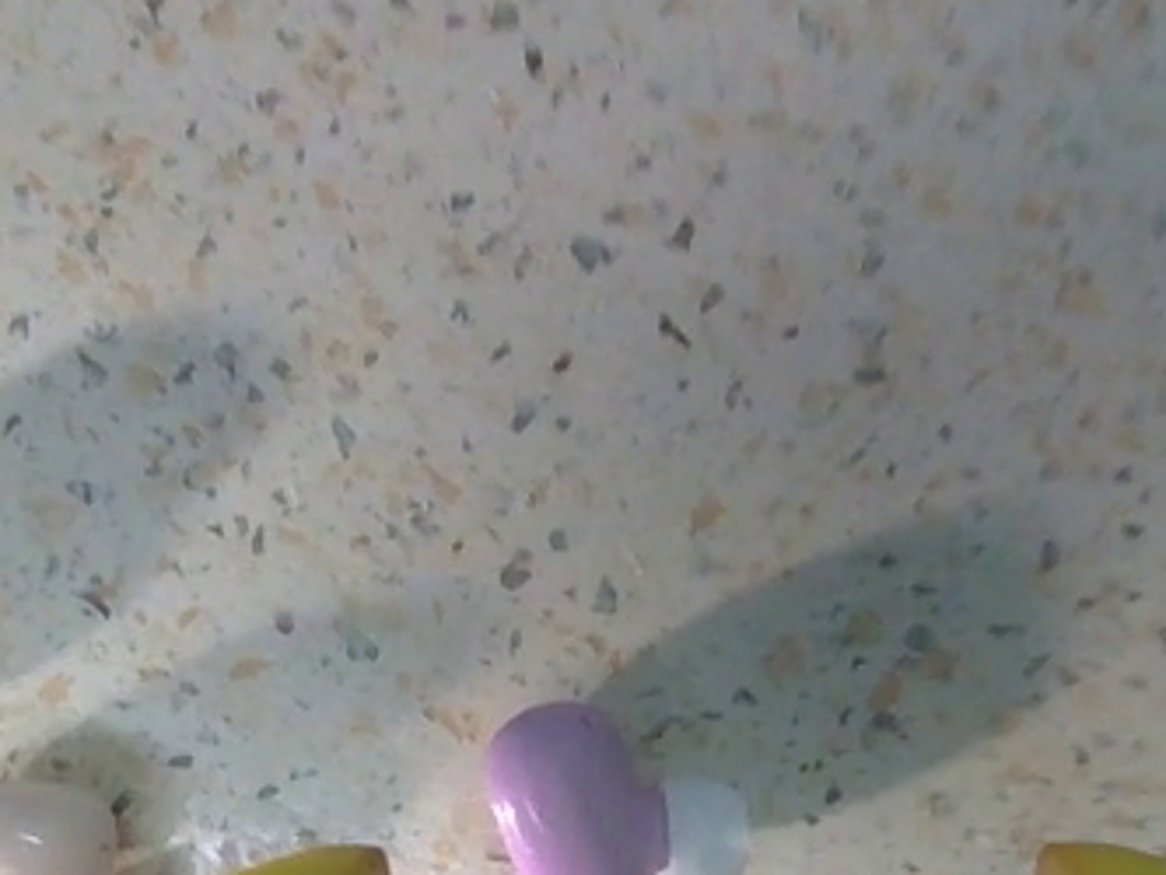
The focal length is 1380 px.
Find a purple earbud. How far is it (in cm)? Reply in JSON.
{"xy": [597, 834], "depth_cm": 13.0}
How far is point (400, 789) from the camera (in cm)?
14.6
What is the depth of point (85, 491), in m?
0.15
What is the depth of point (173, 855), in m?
0.15
